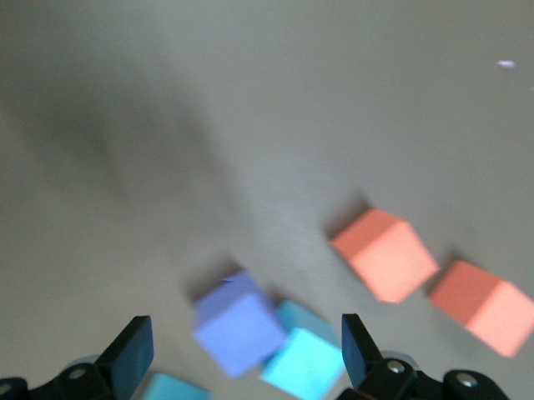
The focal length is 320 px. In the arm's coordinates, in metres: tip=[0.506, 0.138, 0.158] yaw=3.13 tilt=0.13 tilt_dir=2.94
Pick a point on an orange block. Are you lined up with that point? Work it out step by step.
Orange block: at (380, 246)
Spot straight below the gripper: (235, 238)
Error right in the image ≈ 0.126 m
Error up in the image ≈ 0.000 m
Image right, in the arm's axes = (cos(yaw), sin(yaw)) = (cos(3.13), sin(3.13)) = (-1.000, 0.012)
Image up, in the arm's axes = (-sin(yaw), cos(yaw)) = (-0.012, -1.000)
Move = error right * image right + error up * image up = 0.126 * (-1.000, 0.012) + 0.000 * (-0.012, -1.000) = (-0.126, 0.002) m
Goal = tip + move = (0.506, 0.138) + (-0.126, 0.002) = (0.380, 0.140) m
Length of the move = sqrt((-0.126)^2 + 0.002^2) = 0.126 m
Lined up (within 0.02 m)? 0.126 >= 0.02, so no
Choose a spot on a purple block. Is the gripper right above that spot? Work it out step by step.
Purple block: at (238, 328)
Spot straight below the gripper: (235, 238)
Error right in the image ≈ -0.002 m
Error up in the image ≈ -0.067 m
Image right, in the arm's axes = (cos(yaw), sin(yaw)) = (cos(3.13), sin(3.13)) = (-1.000, 0.012)
Image up, in the arm's axes = (-sin(yaw), cos(yaw)) = (-0.012, -1.000)
Move = error right * image right + error up * image up = -0.002 * (-1.000, 0.012) + (-0.067) * (-0.012, -1.000) = (0.003, 0.067) m
Goal = tip + move = (0.506, 0.138) + (0.003, 0.067) = (0.509, 0.205) m
Length of the move = sqrt(0.003^2 + 0.067^2) = 0.067 m
Lined up (within 0.02 m)? 0.067 >= 0.02, so no
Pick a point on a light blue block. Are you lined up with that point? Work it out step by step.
Light blue block: at (306, 368)
Spot straight below the gripper: (235, 238)
Error right in the image ≈ 0.059 m
Error up in the image ≈ -0.112 m
Image right, in the arm's axes = (cos(yaw), sin(yaw)) = (cos(3.13), sin(3.13)) = (-1.000, 0.012)
Image up, in the arm's axes = (-sin(yaw), cos(yaw)) = (-0.012, -1.000)
Move = error right * image right + error up * image up = 0.059 * (-1.000, 0.012) + (-0.112) * (-0.012, -1.000) = (-0.058, 0.113) m
Goal = tip + move = (0.506, 0.138) + (-0.058, 0.113) = (0.448, 0.251) m
Length of the move = sqrt((-0.058)^2 + 0.113^2) = 0.127 m
Lined up (within 0.02 m)? 0.127 >= 0.02, so no
